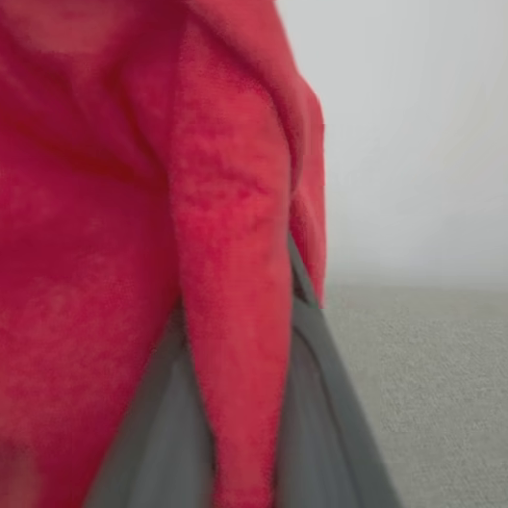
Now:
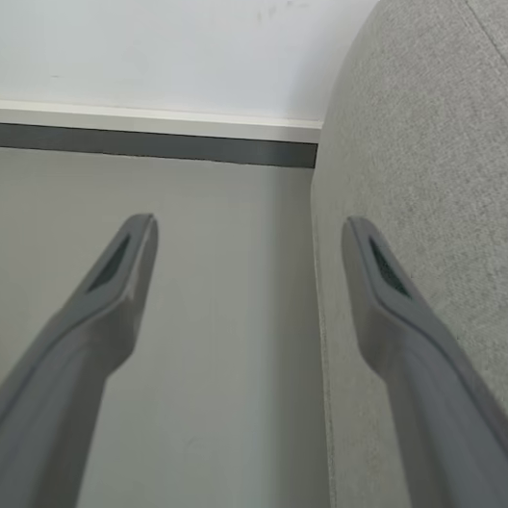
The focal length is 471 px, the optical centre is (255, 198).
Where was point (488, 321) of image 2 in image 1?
out of view
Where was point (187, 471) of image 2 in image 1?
out of view
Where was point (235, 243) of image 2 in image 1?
out of view
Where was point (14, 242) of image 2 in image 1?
out of view
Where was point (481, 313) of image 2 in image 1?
out of view
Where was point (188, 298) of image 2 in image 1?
out of view
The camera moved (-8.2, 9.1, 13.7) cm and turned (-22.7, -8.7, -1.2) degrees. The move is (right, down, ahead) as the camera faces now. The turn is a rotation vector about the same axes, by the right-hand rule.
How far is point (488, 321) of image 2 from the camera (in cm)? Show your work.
Match in image 1: out of view, so can't triangulate
Estimated depth: about 14.1 cm
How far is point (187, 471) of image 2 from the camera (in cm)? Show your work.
Match in image 1: out of view, so can't triangulate
Estimated depth: about 35.9 cm
